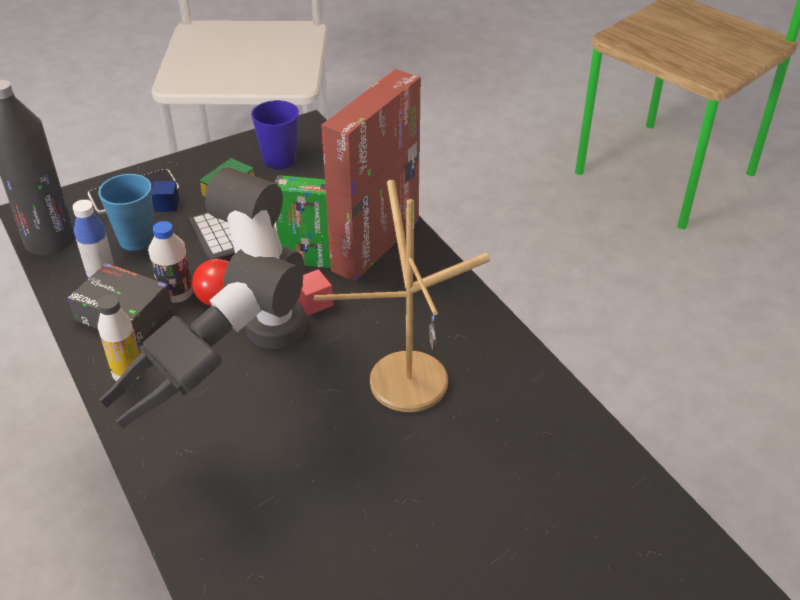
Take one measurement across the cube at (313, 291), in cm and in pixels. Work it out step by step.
Physical size ≈ 6.2 cm
Endpoints: (307, 274), (321, 309)
Apparent size = √((321 − 307)² + (309 − 274)²) = 38 px
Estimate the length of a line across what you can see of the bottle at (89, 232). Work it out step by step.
Physical size ≈ 11.7 cm
Endpoints: (80, 200), (99, 266)
Apparent size = √((99 − 80)² + (266 − 200)²) = 69 px
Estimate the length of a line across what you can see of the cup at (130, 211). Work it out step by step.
Physical size ≈ 7.4 cm
Endpoints: (110, 220), (151, 203)
Apparent size = √((151 − 110)² + (220 − 203)²) = 44 px
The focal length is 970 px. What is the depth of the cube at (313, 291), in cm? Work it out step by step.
Depth = focal length × physical size ÷ apparent size = 970 × 6.2 ÷ 38 = 158.3 cm
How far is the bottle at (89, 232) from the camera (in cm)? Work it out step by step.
Depth = focal length × physical size ÷ apparent size = 970 × 11.7 ÷ 69 = 164.5 cm
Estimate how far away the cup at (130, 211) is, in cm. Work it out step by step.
Depth = focal length × physical size ÷ apparent size = 970 × 7.4 ÷ 44 = 163.1 cm
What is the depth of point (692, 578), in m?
1.225
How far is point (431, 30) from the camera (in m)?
3.731
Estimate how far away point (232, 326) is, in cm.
127.7
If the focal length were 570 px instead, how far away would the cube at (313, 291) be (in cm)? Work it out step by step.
Depth = focal length × physical size ÷ apparent size = 570 × 6.2 ÷ 38 = 93.0 cm
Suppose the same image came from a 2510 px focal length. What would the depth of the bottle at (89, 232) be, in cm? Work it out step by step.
Depth = focal length × physical size ÷ apparent size = 2510 × 11.7 ÷ 69 = 425.6 cm
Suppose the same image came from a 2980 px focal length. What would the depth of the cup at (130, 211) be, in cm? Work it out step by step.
Depth = focal length × physical size ÷ apparent size = 2980 × 7.4 ÷ 44 = 501.2 cm
